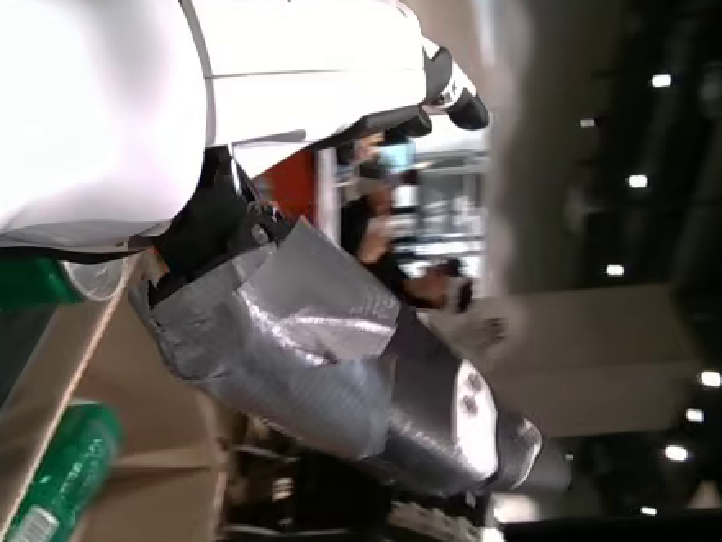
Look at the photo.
**Taking depth into account, what's the distance between the point at x=49, y=395 and the point at x=67, y=457, in meters?**
0.108 m

**How far does the camera sit from the point at x=99, y=500, in meters?**
0.451 m

**The point at x=94, y=380 and the point at x=49, y=395: which one is nearer to the camera?**
the point at x=49, y=395

**Guess how far the point at x=12, y=357 is from the lens. Answer in meters.**
0.279 m

